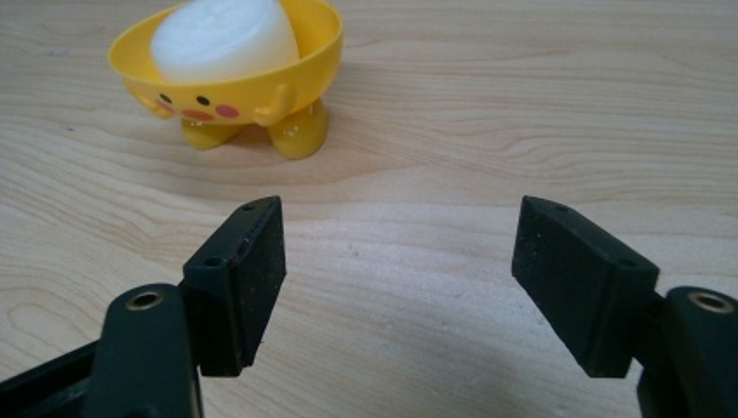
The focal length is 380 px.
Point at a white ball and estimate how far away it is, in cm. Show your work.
Position in the image: (223, 39)
Opposite edges: (151, 44), (293, 34)
Size in pixels = √((293 − 151)² + (44 − 34)²) = 142 px
True size ≈ 6.4 cm
Depth = focal length × true size ÷ size in pixels = 380 × 6.4 ÷ 142 = 17.1 cm
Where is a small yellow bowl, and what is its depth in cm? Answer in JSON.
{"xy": [270, 100], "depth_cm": 16.3}
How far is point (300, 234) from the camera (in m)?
0.173
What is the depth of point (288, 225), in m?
0.177
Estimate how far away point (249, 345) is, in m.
0.077
